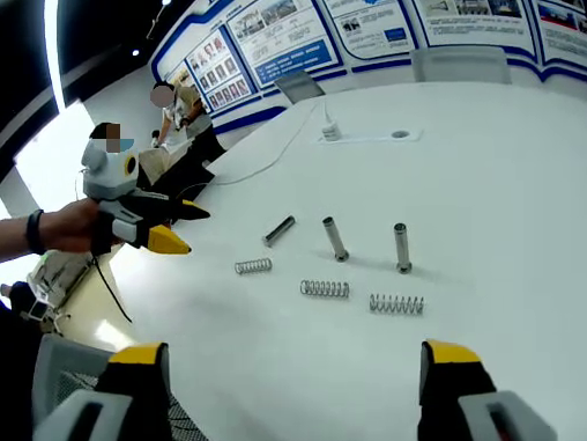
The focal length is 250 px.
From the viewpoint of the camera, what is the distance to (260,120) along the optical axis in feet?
10.159

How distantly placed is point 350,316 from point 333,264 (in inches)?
2.88

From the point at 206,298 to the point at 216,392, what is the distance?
5.67 inches

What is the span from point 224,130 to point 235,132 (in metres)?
0.237

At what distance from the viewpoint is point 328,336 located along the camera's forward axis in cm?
20.7

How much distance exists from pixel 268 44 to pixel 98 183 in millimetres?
2701

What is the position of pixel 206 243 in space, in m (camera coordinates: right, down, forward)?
(-0.161, 0.042, 0.429)

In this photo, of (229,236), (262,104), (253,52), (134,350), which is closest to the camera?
(134,350)

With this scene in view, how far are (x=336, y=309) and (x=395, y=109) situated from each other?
1.995 feet

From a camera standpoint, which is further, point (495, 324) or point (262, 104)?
point (262, 104)

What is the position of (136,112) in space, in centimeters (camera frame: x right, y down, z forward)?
(-293.7, -205.8, 357.0)

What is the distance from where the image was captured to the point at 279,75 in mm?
2422

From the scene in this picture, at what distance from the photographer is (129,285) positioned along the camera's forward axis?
44.1 centimetres

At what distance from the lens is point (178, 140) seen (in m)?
2.124

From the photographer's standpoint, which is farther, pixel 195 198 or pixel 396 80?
pixel 396 80

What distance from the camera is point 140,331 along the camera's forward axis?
0.309 metres

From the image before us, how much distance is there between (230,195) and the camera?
55.9 centimetres

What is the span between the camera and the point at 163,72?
3.415 meters

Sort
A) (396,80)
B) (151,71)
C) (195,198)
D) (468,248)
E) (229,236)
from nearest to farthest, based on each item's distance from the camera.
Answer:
(468,248) → (229,236) → (195,198) → (396,80) → (151,71)

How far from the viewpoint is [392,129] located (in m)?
0.500

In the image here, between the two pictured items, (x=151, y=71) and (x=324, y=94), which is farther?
(x=151, y=71)

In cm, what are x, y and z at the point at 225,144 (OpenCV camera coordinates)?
(-113.4, -128.9, 385.3)

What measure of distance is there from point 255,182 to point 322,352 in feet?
1.398
